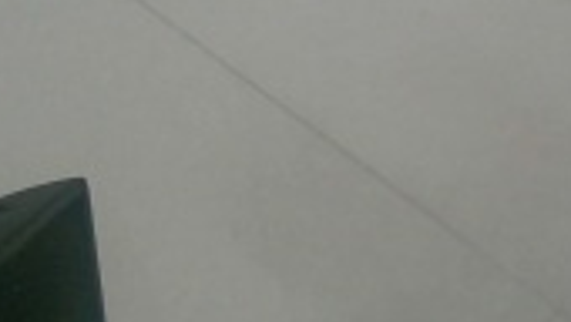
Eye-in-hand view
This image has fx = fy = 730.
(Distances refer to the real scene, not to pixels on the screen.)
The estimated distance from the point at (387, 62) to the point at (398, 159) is 33 mm.
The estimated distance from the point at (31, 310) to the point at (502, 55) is 162 mm.
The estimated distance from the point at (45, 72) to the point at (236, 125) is 68 mm.
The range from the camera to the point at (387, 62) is 215 mm.
